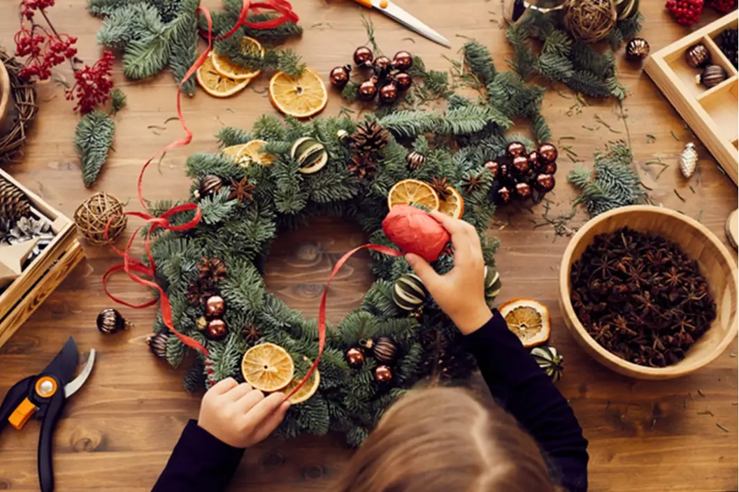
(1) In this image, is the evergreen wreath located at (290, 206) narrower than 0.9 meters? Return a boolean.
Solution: True
